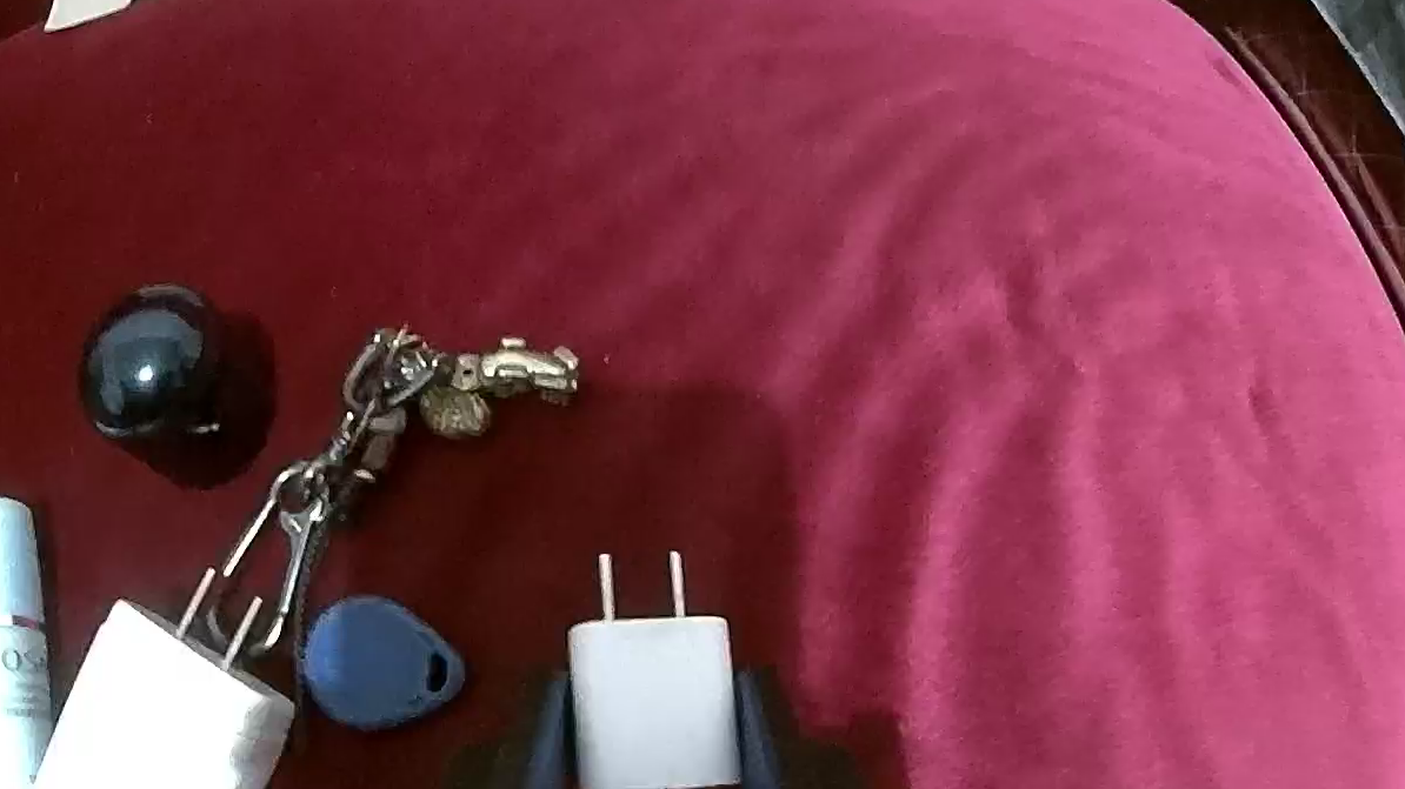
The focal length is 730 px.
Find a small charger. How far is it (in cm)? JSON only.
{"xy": [653, 704], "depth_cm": 11.4}
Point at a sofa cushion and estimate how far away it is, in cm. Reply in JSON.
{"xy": [1021, 390], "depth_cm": 16.9}
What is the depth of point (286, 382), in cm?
15.4
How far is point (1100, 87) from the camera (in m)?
0.226
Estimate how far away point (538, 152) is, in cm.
18.1
